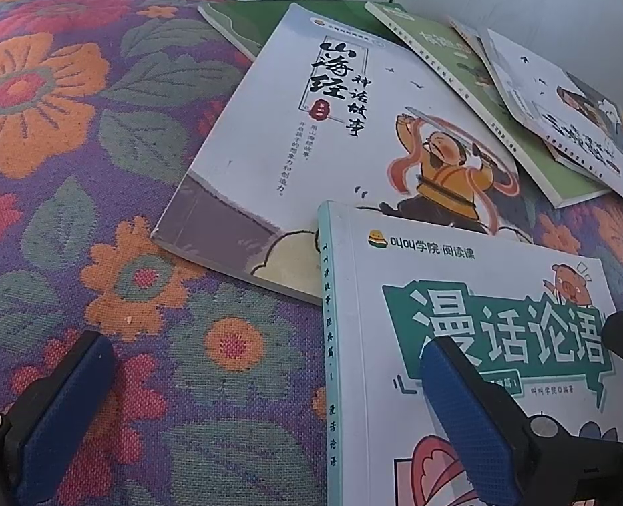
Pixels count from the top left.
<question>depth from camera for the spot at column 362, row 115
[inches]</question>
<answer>The depth of the spot at column 362, row 115 is 7.9 inches.</answer>
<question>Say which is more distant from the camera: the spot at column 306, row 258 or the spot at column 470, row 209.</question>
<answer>Of the pair the spot at column 306, row 258 and the spot at column 470, row 209, the one farther out is the spot at column 470, row 209.</answer>
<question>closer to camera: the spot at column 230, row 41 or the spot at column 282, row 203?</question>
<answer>Looking at the spot at column 230, row 41 and the spot at column 282, row 203, what sits nearer the lens is the spot at column 282, row 203.</answer>
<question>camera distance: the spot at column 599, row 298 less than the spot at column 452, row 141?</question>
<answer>yes</answer>
